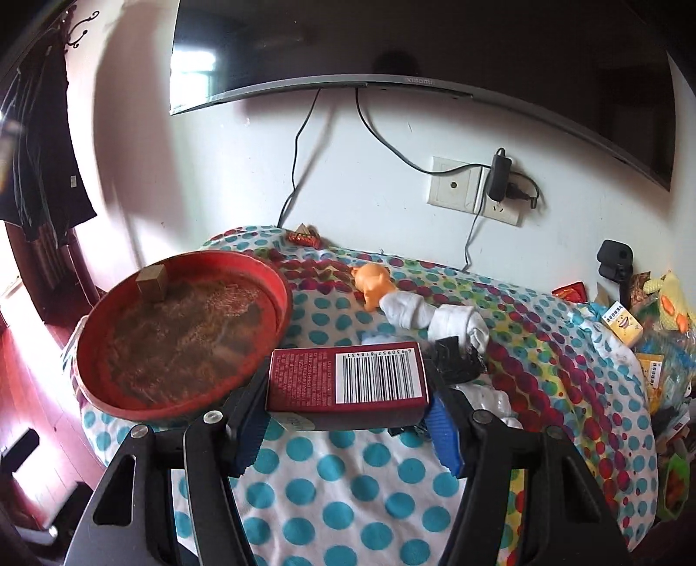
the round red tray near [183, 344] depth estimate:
0.298 meters.
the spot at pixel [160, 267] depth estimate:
0.366 meters.
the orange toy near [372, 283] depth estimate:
0.363 meters.
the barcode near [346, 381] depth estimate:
0.096 meters.
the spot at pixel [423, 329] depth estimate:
0.350 meters.
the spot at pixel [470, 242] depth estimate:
0.458 meters.
